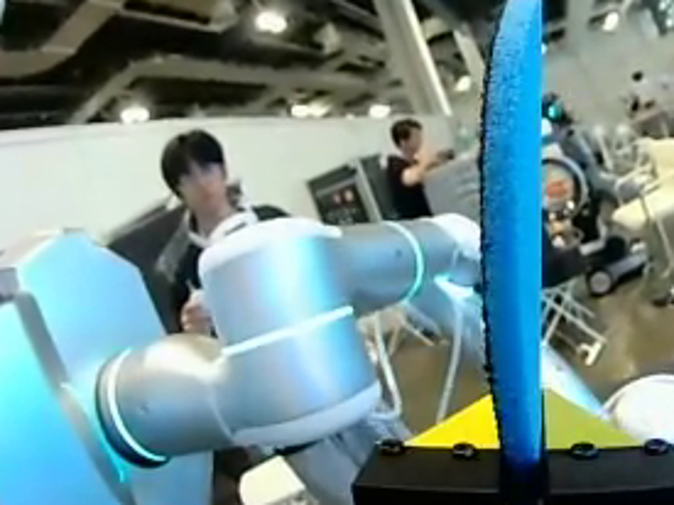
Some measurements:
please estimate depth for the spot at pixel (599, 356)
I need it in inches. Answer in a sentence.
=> The spot at pixel (599, 356) has a depth from the camera of 100.2 inches.
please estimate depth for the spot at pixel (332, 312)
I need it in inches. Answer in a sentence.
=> The spot at pixel (332, 312) has a depth from the camera of 17.0 inches.
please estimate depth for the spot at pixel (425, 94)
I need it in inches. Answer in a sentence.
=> The spot at pixel (425, 94) has a depth from the camera of 231.8 inches.
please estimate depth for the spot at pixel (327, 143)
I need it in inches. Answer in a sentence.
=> The spot at pixel (327, 143) has a depth from the camera of 226.6 inches.
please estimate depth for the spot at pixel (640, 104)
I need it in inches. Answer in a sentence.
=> The spot at pixel (640, 104) has a depth from the camera of 227.2 inches.
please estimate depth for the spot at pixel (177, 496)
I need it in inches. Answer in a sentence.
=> The spot at pixel (177, 496) has a depth from the camera of 21.2 inches.
